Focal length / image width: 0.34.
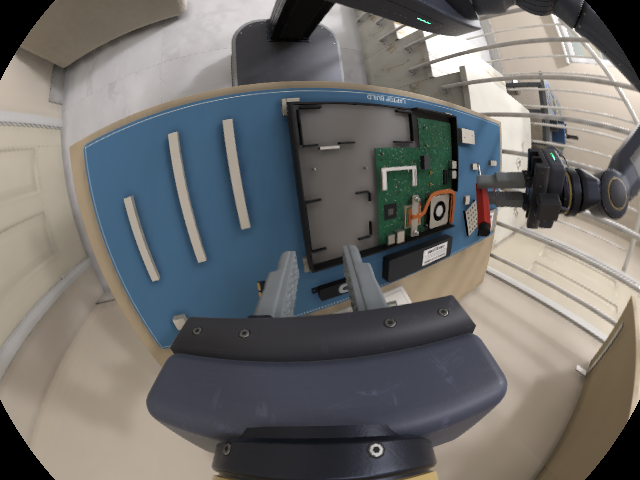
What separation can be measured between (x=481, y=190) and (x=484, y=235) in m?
0.070

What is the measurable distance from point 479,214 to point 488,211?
0.014 meters

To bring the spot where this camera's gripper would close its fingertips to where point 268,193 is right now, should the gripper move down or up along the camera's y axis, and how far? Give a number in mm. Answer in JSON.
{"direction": "up", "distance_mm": 75}

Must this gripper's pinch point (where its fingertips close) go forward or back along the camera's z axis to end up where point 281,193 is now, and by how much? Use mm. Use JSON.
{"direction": "forward", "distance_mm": 113}

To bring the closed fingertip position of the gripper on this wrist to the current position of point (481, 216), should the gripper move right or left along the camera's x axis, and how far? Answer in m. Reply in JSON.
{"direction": "right", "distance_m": 0.201}

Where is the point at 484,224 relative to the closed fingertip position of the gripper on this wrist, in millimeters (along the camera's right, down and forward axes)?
(199, -34, 44)

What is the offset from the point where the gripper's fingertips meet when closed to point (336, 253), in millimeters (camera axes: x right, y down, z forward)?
(26, 6, 172)

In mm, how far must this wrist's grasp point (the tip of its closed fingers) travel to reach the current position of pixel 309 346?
103

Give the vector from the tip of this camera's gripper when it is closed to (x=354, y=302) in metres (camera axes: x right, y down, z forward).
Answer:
(0.018, 0.017, -0.057)

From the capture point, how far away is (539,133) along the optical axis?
4.007ft

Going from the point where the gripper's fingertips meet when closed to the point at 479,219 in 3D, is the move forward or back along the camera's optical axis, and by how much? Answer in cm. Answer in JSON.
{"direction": "forward", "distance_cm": 5.3}

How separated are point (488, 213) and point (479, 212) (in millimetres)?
13

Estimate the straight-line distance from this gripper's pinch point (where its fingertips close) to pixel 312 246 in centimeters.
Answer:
15.3

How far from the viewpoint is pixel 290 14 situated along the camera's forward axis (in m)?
0.434

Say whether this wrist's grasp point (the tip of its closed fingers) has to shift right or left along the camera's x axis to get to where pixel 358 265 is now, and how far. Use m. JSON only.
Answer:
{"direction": "right", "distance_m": 0.023}

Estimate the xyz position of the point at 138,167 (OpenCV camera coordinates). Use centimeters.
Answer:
(-22.7, -9.1, 19.2)

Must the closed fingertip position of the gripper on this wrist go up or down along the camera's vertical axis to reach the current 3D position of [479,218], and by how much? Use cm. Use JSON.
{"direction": "up", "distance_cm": 4.2}

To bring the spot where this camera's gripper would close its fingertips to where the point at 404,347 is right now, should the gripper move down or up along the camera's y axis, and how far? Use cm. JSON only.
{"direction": "down", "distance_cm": 1.8}

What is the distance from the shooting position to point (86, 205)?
0.174 metres

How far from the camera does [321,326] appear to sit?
0.069 meters
